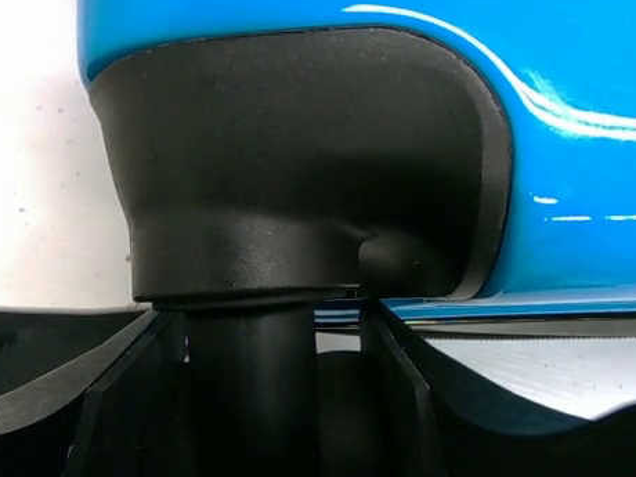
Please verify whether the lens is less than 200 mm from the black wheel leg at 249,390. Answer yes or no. yes
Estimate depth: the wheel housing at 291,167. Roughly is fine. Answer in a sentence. In camera coordinates, the wheel housing at 291,167 has a depth of 102 mm.
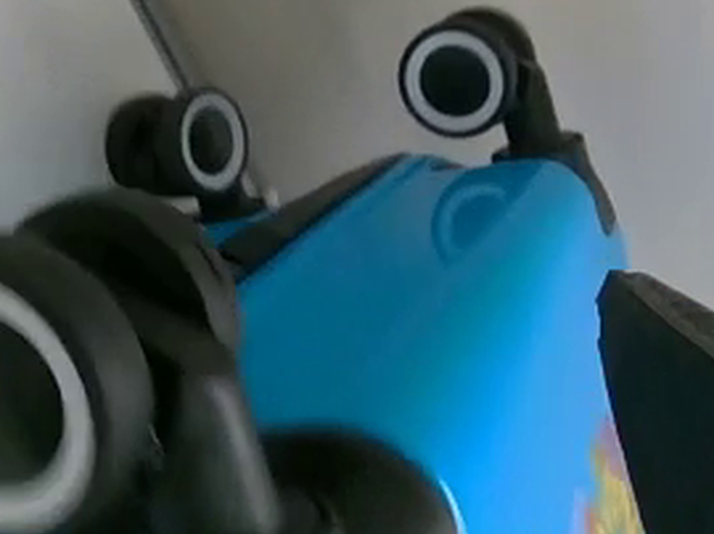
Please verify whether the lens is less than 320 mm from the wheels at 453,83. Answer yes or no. no
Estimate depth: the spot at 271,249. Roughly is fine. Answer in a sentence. In camera coordinates, the spot at 271,249 has a depth of 343 mm.
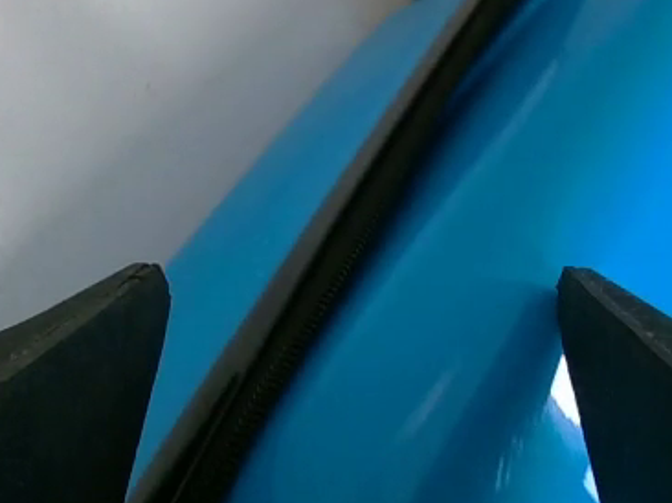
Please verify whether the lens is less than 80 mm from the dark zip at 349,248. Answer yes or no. no
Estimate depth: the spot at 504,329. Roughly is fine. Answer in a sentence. In camera coordinates, the spot at 504,329 has a depth of 140 mm.
